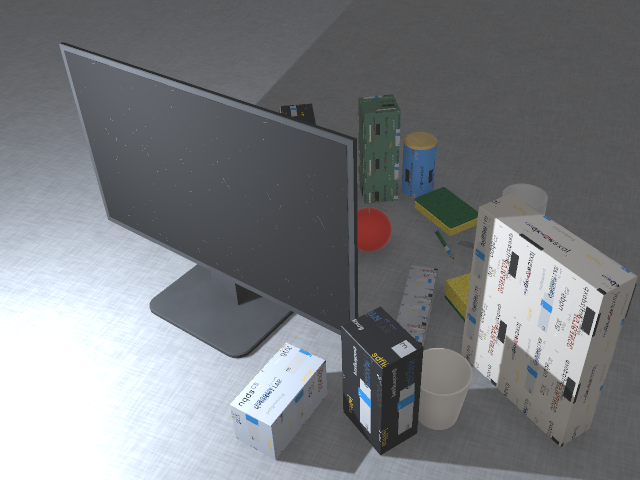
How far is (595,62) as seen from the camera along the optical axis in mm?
1905

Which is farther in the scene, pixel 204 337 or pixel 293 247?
pixel 204 337

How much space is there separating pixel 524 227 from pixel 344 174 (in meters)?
0.238

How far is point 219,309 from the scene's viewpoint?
3.904 feet

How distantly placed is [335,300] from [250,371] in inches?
7.70

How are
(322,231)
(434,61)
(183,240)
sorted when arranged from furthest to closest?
(434,61) > (183,240) > (322,231)

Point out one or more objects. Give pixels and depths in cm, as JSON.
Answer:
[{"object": "cup", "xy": [443, 379], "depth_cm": 101.7}, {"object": "monitor", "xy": [224, 200], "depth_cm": 104.0}]

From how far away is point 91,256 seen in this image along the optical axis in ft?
4.369

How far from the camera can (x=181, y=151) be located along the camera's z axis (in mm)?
1041

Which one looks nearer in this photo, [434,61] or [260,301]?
[260,301]

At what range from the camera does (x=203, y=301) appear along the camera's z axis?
3.960 ft

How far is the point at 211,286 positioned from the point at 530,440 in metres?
0.581

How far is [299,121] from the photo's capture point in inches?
33.97

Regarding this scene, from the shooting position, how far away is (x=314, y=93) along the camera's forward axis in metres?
1.826

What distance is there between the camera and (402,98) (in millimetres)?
1785

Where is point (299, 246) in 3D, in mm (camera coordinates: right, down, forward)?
(-29, 9, 989)

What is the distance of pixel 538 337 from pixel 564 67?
1193mm

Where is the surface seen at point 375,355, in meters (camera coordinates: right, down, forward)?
(0.069, 0.143, 0.873)
